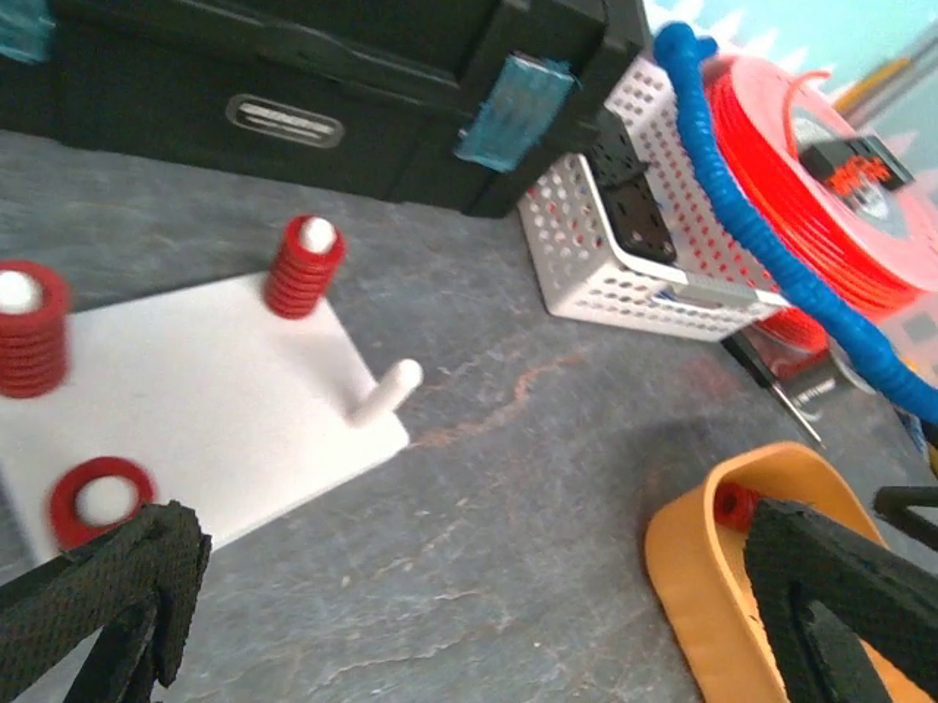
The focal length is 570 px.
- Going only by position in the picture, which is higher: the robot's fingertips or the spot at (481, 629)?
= The robot's fingertips
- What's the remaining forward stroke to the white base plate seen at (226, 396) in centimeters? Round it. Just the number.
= 16
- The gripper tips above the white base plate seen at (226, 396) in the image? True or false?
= False
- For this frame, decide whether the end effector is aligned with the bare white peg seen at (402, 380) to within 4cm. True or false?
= False
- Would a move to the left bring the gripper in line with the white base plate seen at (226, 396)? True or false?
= True
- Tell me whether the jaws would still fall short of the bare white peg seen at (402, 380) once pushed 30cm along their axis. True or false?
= False
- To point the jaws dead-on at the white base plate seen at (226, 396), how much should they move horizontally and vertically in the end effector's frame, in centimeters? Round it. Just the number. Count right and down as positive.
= (-12, 6)
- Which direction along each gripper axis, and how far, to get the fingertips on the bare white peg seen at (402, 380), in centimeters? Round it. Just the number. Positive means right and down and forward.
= (-4, 4, 15)
